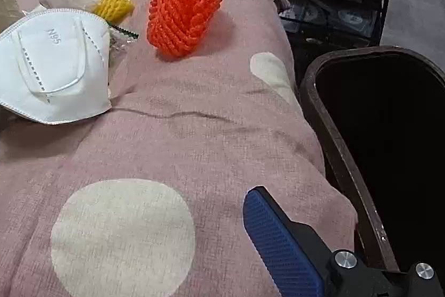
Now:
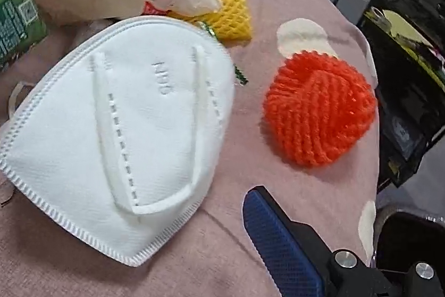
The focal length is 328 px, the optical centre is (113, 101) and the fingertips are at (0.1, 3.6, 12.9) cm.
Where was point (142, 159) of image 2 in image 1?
[47, 73]
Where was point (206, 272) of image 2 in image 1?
[118, 134]
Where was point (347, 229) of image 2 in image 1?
[239, 74]
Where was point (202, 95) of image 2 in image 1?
[82, 38]
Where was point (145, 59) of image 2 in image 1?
[43, 30]
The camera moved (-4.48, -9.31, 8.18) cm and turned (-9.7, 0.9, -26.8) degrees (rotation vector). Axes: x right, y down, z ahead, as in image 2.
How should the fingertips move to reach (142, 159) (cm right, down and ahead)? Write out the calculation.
Match in image 1: (47, 73)
Lens distortion: small
With the camera's turn undone = (47, 73) rotated by (9.7, -0.9, 26.8) degrees = (73, -12)
Shift in y = -12 - 159 = -171 px
Pixels from centre = -12 - 101 = -113 px
Depth = (focal length * move down - pixels from centre * move ahead) / shift = (328 * (-9.31) - (-113) * 8.18) / (-171) = (-3053.68 - (-924.34)) / (-171) = -2129.34 / (-171) = 12.5 cm
Right of the camera = (x - centre x) * depth / focal length = (142 - 113) * 12.5 / 328 = 1.1 cm
Down from the camera = (y - centre y) * depth / focal length = (159 - 101) * 12.5 / 328 = 2.2 cm
From the fingertips = (right, down, depth) - fingertips = (1.1, 2.2, 12.5) - (0.1, 3.6, 12.9) = (1.0, -1.4, -0.4) cm
Would the fingertips close on that exact spot? maybe
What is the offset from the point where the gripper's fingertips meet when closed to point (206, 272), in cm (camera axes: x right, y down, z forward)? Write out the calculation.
Match in image 1: (118, 134)
Lens distortion: too large to triangulate
Depth: about 12.9 cm
Right of the camera: about 4.2 cm
Down from the camera: about 7.7 cm
From the fingertips = (right, down, depth) - fingertips = (4.2, 7.7, 12.9) - (0.1, 3.6, 12.9) = (4.1, 4.1, 0.0) cm
Would the fingertips close on that exact spot? no
